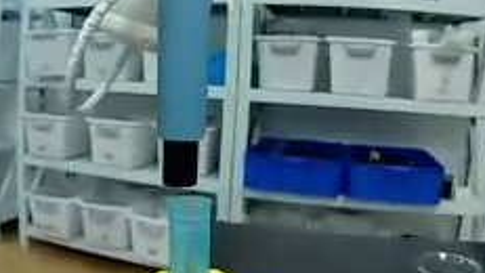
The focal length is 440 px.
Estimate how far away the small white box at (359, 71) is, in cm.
180.0
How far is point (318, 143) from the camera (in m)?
2.24
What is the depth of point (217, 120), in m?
2.34
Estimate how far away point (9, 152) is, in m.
2.59
